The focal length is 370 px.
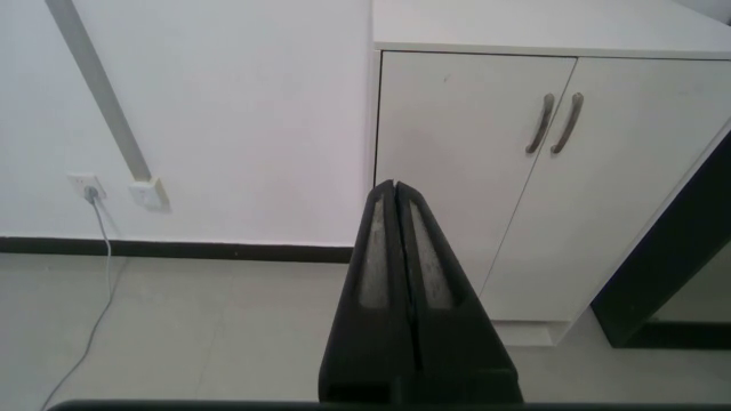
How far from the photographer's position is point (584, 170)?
1.849ft

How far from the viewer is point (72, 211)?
100.3 cm

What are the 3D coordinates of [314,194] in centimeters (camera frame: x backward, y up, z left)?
(-94.7, 3.5, 12.3)

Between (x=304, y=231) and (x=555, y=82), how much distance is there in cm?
73.3

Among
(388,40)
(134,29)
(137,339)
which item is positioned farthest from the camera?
(137,339)

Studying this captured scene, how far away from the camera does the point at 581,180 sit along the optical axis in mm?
577

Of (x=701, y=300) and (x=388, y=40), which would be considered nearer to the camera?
(x=388, y=40)

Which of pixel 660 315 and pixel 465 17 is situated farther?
pixel 660 315

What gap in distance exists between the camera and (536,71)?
0.457 m

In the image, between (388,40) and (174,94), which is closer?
(388,40)

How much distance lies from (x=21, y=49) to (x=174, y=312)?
2.163 ft

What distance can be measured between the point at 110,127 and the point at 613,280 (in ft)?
4.027

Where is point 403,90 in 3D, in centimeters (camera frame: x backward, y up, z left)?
(-46.4, 14.5, -4.9)

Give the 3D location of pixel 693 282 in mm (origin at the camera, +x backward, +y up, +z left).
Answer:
(-783, -157, -695)

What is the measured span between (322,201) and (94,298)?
688 mm

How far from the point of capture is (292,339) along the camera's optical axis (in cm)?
94.8

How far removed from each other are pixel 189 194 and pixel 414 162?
65.8 cm

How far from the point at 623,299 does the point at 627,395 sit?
0.219 meters

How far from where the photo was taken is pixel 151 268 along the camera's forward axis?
108.6 cm

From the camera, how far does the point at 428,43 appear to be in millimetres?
426

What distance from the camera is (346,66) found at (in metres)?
0.726

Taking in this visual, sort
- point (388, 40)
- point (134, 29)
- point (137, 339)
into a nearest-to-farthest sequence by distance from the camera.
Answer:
point (388, 40) < point (134, 29) < point (137, 339)

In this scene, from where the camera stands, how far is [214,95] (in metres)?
0.768
